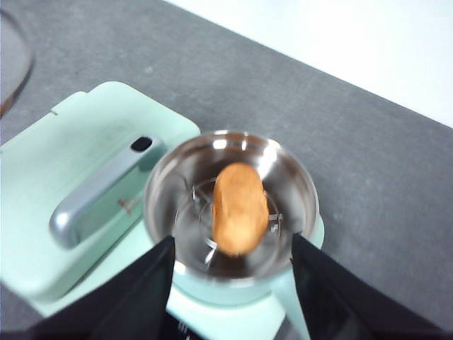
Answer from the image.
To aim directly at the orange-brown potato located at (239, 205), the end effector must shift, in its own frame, down.
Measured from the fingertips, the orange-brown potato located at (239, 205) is 6.3 in away.
